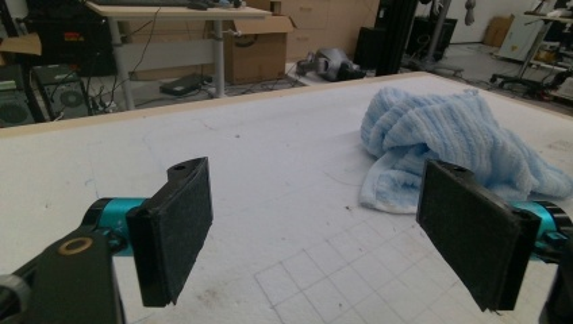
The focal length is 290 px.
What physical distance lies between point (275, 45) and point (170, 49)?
855mm

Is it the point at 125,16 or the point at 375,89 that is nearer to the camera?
the point at 375,89

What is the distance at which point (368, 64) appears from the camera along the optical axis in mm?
2892

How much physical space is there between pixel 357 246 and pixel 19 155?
12.06 inches

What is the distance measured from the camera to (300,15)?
2.63 meters

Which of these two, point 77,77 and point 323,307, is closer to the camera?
point 323,307

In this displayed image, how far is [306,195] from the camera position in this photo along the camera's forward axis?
0.25m

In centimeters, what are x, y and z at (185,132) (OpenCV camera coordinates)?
(-11.2, -3.2, 33.0)

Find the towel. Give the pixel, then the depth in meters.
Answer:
[447, 139], 0.248 meters

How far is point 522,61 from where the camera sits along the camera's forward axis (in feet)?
11.55

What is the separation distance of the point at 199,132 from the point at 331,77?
2.29 metres

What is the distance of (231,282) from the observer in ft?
0.57

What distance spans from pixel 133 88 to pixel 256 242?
7.512ft

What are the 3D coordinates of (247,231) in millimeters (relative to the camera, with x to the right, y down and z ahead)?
(-27, 51, 209)

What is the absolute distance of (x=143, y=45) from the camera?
1679 millimetres

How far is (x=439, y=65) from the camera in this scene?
3284mm

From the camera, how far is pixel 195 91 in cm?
214.9

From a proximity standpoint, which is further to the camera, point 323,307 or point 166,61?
point 166,61
